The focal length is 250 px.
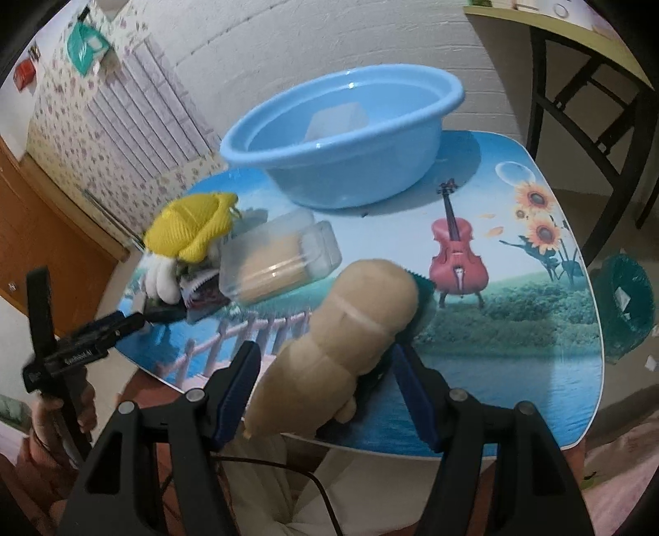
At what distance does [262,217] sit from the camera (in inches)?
11.10

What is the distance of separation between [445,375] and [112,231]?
2301mm

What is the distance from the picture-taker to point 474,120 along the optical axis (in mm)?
570

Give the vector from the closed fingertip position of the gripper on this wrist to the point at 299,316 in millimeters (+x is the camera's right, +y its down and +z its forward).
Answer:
(-22, -7, 63)

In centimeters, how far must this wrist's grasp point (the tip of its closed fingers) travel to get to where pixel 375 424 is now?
6.0

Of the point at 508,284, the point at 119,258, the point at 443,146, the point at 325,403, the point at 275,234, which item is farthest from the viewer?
the point at 119,258

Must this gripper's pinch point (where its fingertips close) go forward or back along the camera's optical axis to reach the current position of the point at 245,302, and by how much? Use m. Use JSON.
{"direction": "forward", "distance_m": 0.080}

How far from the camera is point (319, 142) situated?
140 millimetres

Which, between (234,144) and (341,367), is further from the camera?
(234,144)

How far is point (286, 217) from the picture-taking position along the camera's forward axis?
21.4 cm

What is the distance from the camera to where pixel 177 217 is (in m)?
0.198

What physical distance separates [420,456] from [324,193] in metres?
0.208

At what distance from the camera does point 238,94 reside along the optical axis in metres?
0.627

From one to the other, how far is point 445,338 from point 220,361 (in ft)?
0.574

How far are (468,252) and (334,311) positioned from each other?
125mm

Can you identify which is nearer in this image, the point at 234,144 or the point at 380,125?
the point at 380,125

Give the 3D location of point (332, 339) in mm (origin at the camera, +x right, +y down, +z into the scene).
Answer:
(3, 29, 119)

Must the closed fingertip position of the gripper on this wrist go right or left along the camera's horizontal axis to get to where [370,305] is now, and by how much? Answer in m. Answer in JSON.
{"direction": "right", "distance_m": 0.019}

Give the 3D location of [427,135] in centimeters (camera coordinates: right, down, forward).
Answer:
(8.1, -11.5, 16.9)

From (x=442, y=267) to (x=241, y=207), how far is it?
258 mm

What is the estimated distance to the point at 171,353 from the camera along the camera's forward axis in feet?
0.710

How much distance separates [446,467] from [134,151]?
1.394 metres

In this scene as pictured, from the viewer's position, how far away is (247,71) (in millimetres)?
554

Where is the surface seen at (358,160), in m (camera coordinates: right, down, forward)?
(0.023, -0.085, 0.168)

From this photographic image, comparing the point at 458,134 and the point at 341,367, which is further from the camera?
the point at 458,134

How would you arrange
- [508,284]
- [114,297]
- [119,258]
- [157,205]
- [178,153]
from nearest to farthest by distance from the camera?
[508,284], [178,153], [157,205], [114,297], [119,258]

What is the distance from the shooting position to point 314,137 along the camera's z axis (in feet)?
0.743
